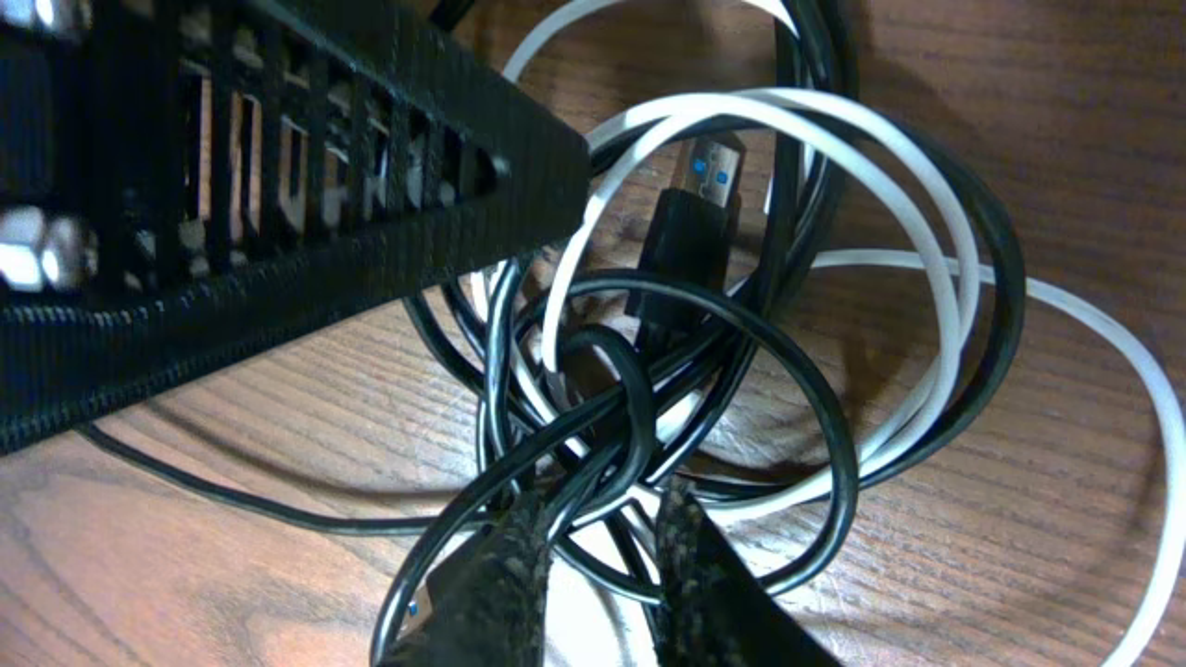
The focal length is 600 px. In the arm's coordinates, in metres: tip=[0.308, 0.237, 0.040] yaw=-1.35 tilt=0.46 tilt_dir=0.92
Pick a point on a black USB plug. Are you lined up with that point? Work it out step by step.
Black USB plug: at (693, 223)
Going straight down, the gripper lands at: (623, 501)
Offset right in the image ~ 0.011 m
Offset up in the image ~ 0.054 m
Image right, in the arm's axes = (cos(yaw), sin(yaw)) = (cos(-1.35), sin(-1.35)) = (0.219, -0.976)
Image up, in the arm's axes = (-sin(yaw), cos(yaw)) = (0.976, 0.219)
Move = offset right * image right + offset up * image up = 0.011 * (0.219, -0.976) + 0.054 * (0.976, 0.219) = (0.055, 0.001) m
New position = tip + move = (0.308, 0.237) + (0.055, 0.001) = (0.363, 0.238) m
Length of the move = sqrt(0.055**2 + 0.001**2) = 0.055 m
Lined up (within 0.02 m)? 0.055 >= 0.02, so no
